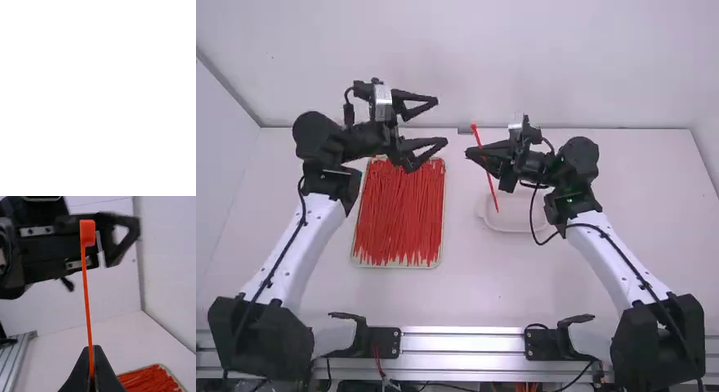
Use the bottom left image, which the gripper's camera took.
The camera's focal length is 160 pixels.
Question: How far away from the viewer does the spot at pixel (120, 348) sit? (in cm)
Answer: 68

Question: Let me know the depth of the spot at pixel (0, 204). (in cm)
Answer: 22

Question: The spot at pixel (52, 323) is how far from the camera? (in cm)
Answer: 87

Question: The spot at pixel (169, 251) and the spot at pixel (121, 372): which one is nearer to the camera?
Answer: spot at pixel (121, 372)

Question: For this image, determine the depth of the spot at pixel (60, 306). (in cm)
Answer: 85

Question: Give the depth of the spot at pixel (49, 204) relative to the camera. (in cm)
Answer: 19

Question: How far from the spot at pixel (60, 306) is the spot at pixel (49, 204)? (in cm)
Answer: 70

